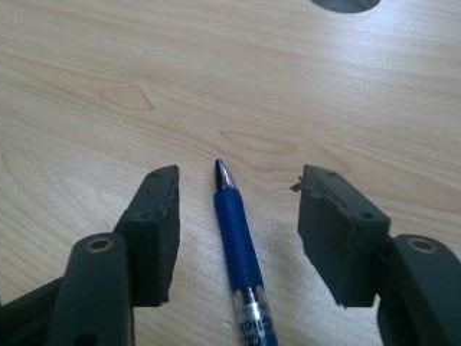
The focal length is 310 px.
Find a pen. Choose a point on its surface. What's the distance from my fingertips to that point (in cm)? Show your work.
Where the fingertips would meet: pixel (238, 191), depth ≈ 11.2 cm
Pen: pixel (258, 332), depth ≈ 10.3 cm
Forward = object depth - fingertip depth = 10.3 - 11.2 = -0.9 cm
Right of the fingertips ≈ 0.6 cm
Down from the fingertips ≈ 4.6 cm
Straight-line distance = √(forward² + right² + down²) = √((-0.9)² + 0.6² + 4.6²) = 4.7 cm
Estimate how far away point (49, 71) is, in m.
0.175
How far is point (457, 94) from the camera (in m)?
0.160
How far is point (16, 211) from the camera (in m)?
0.136
